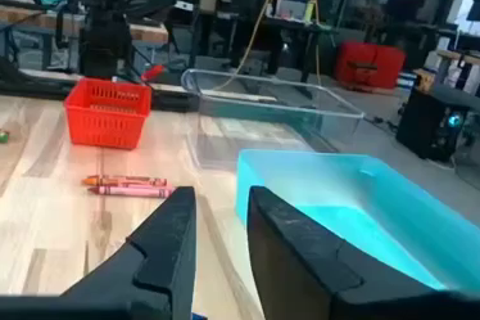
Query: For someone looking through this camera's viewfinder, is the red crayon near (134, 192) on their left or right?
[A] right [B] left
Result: [B]
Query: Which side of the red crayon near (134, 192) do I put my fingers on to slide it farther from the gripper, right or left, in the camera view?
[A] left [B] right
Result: [B]
